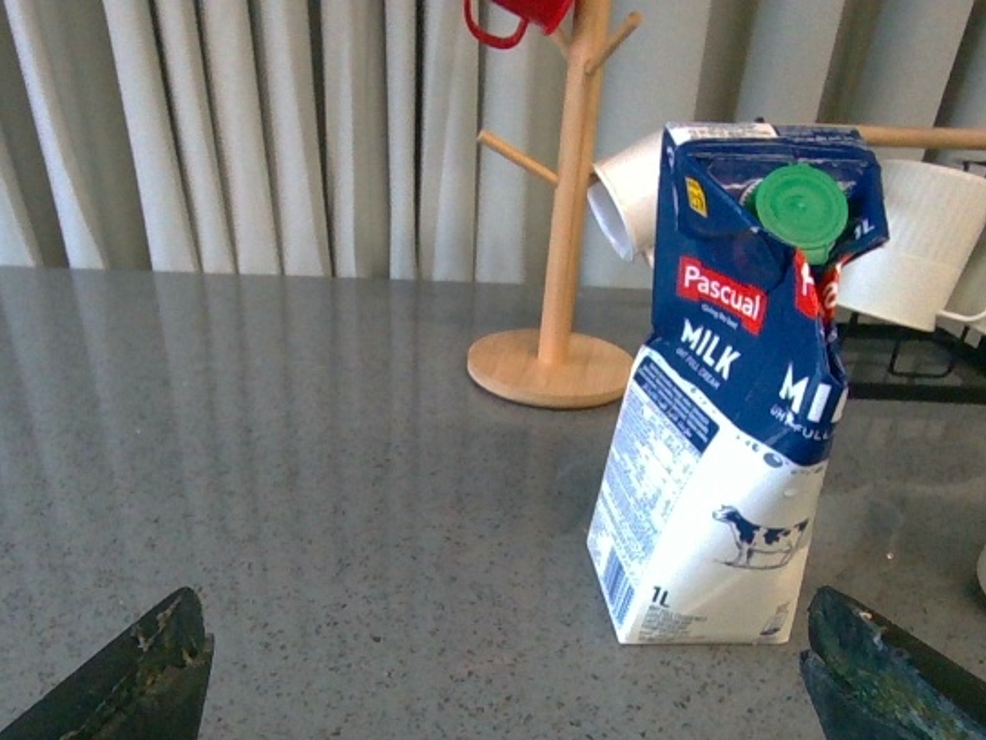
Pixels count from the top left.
Lateral offset direction of the green cap relative to the TCP: left or right? -> right
How far apart sideways are the gripper tips and the wooden mug tree at (550, 367), and in what direction? (Unit: centimetres) Leave out the unit. Positive means left. -> -8.1
Along the approach direction, how far must the gripper still advance to reach the green cap? (Unit: centimetres) Leave out the unit. -> 15.5
I want to point straight at the green cap. In my camera view, up or down? -> up
